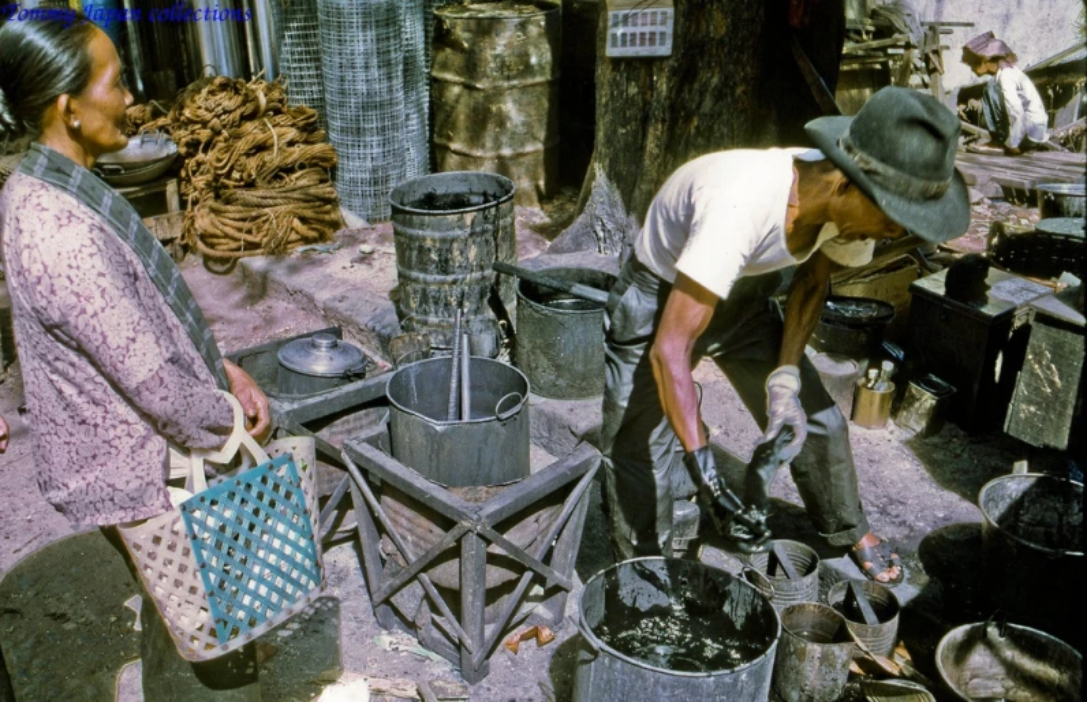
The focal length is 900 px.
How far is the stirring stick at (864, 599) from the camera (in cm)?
373.0
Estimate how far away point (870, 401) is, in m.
5.381
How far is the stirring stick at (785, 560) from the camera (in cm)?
391.2
